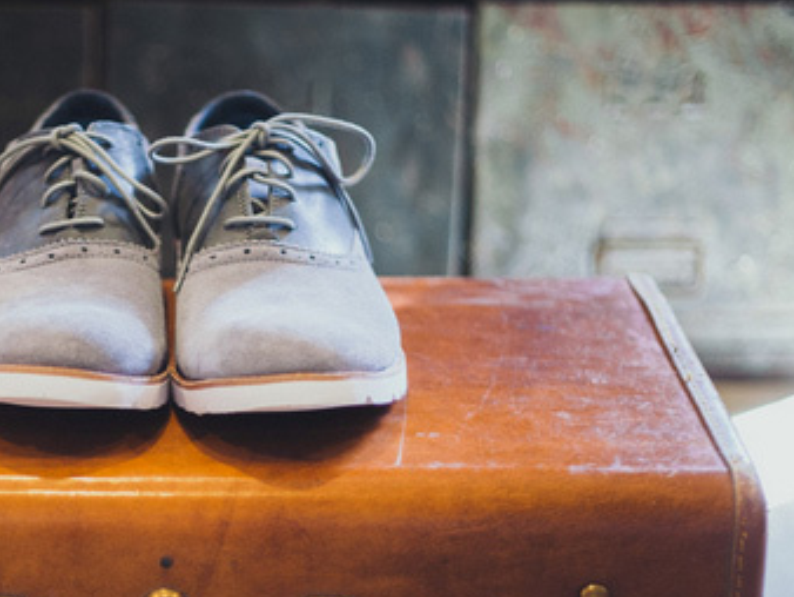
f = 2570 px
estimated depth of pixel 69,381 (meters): 1.161
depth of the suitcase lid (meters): 1.134
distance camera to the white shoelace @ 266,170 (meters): 1.266
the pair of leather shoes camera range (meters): 1.247
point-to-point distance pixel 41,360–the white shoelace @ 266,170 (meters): 0.175
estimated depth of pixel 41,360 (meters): 1.167
